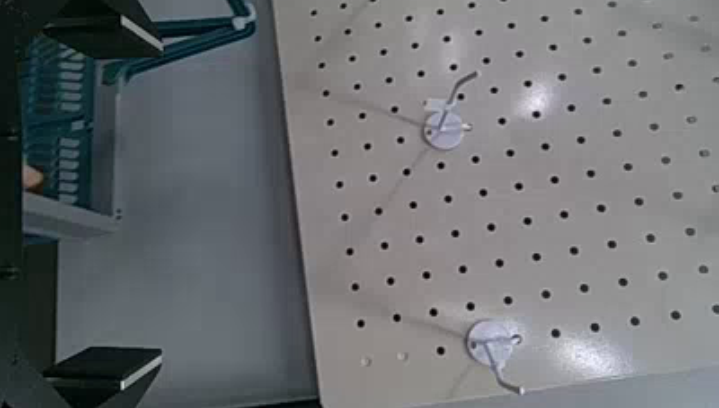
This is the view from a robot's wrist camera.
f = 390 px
Input: Where in the image can you see the crate? Not visible? Then just say not visible.
Output: <71, 130>
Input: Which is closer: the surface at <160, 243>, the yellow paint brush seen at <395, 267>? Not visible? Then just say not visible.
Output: not visible
